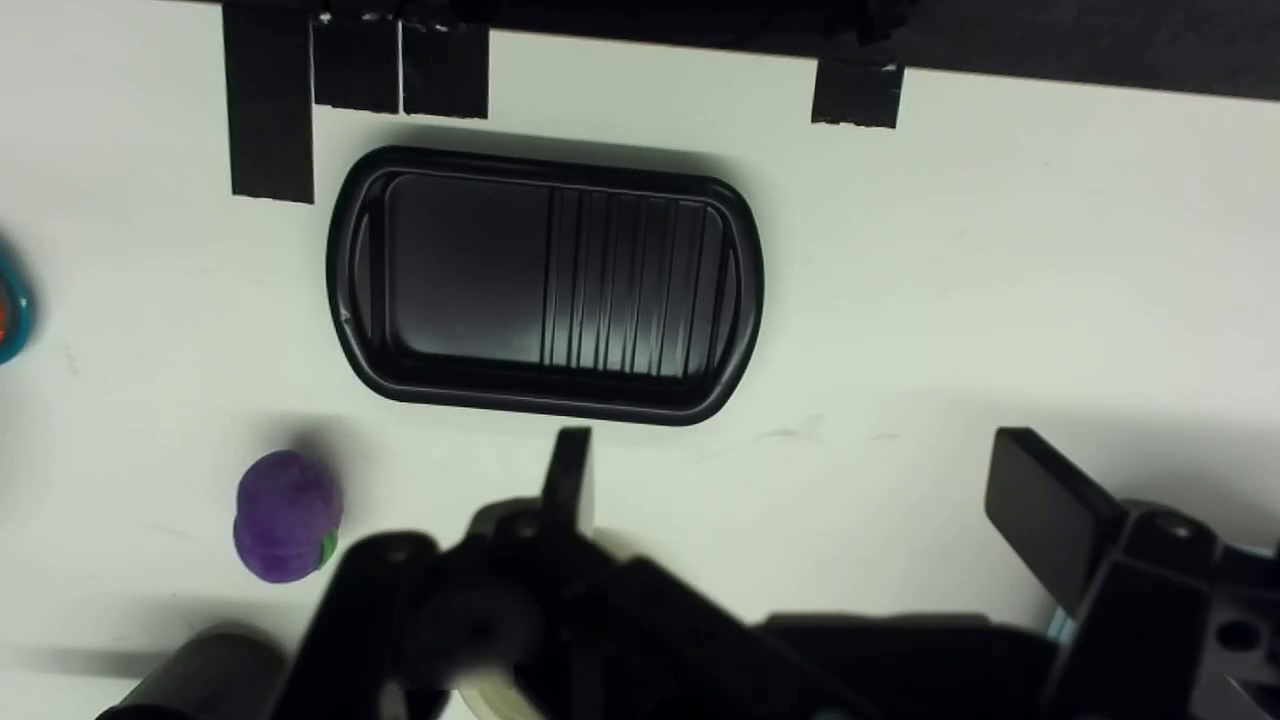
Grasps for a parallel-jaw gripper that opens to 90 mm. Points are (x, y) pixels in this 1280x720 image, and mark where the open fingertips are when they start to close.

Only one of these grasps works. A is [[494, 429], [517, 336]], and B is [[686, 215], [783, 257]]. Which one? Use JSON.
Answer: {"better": "A", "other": "off_balance"}

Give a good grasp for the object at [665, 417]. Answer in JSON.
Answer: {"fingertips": [[542, 418], [546, 355]]}

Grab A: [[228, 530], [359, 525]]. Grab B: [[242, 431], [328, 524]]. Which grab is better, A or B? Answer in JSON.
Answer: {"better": "A", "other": "finger_hits_object"}

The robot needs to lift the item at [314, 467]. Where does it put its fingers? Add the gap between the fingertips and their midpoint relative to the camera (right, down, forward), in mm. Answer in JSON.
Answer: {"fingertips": [[223, 511], [359, 520]], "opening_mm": 88, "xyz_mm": [-229, 99, 477]}

